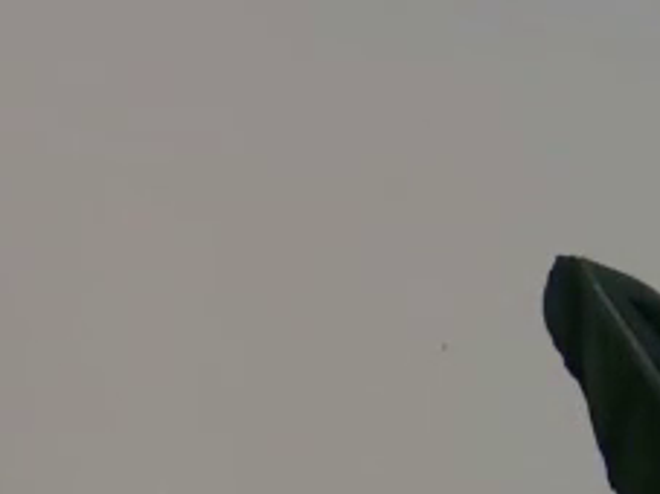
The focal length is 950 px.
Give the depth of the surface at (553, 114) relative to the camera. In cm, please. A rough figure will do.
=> 48 cm
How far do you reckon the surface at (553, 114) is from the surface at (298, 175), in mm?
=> 129 mm
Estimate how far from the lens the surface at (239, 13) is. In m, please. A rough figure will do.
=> 0.51 m
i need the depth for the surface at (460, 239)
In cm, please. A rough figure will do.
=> 42 cm
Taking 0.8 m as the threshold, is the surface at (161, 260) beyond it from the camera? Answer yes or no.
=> No
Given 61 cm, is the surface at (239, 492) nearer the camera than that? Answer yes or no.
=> Yes
